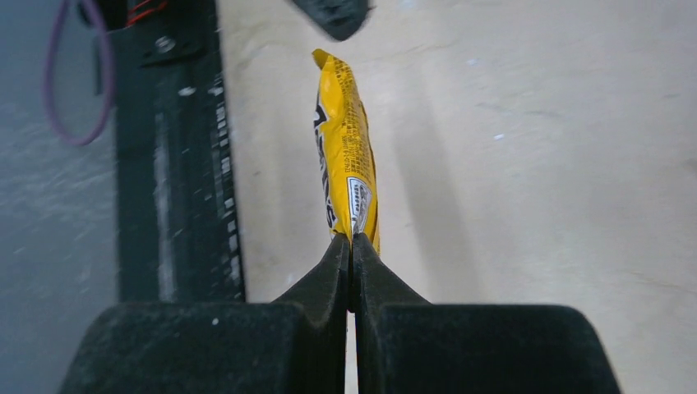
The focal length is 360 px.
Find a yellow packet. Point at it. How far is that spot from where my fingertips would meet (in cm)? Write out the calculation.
Where the fingertips would meet: pixel (351, 239), depth: about 15.0 cm
Yellow packet: pixel (347, 163), depth: about 14.9 cm
Ahead = object depth - fingertip depth = 14.9 - 15.0 = -0.1 cm
Right of the fingertips: about -0.2 cm
Down from the fingertips: about -3.2 cm
Straight-line distance = sqrt(ahead^2 + right^2 + down^2) = sqrt((-0.1)^2 + (-0.2)^2 + (-3.2)^2) = 3.2 cm
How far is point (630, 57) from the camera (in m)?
0.289
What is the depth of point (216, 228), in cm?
31.2
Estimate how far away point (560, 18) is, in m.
0.302
